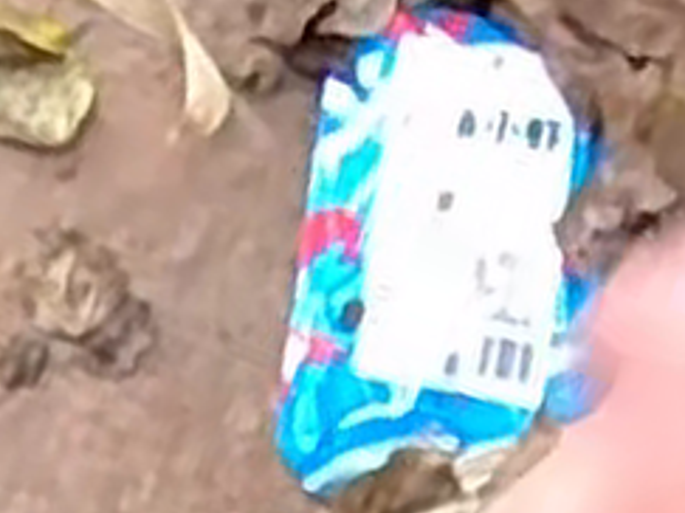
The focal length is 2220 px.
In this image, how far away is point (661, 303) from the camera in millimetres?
218

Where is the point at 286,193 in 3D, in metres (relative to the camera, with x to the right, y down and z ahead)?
(-0.026, -0.029, 1.015)

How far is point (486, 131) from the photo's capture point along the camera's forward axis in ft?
3.277

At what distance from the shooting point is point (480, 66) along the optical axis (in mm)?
1009

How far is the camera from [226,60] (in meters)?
1.016

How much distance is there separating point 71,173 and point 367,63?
0.144 metres

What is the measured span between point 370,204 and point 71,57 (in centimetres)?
15.3

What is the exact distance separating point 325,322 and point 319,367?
0.020 meters

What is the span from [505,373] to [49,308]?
20.3 cm

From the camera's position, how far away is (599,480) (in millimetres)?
220

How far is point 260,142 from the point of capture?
40.00 inches

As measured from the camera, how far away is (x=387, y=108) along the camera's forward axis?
1.007 metres

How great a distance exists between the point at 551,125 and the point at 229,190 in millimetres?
147

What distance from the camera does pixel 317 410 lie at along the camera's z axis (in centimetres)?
97.5

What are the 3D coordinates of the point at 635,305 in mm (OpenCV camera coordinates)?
(28, 5, 219)

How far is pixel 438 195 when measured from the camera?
99.2cm

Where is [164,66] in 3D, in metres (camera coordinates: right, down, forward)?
(-0.081, -0.087, 1.011)
